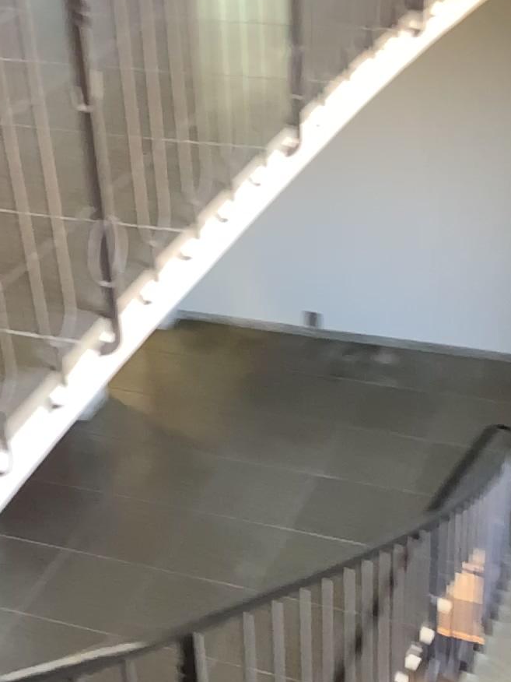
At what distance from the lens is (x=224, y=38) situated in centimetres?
393

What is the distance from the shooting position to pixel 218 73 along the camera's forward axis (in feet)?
12.7

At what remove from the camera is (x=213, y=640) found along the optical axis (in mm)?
2537

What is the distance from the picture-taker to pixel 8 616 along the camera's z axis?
8.71 feet

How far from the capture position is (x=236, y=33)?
3971 mm

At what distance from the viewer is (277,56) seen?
407 centimetres

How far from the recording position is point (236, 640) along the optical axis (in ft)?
8.61

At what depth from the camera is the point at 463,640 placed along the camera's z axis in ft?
14.7
